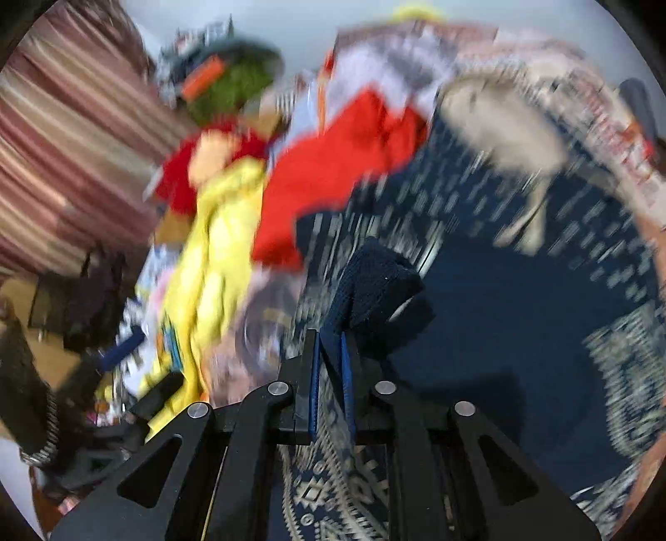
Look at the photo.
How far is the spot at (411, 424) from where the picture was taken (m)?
around 0.059 m
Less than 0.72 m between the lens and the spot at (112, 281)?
no
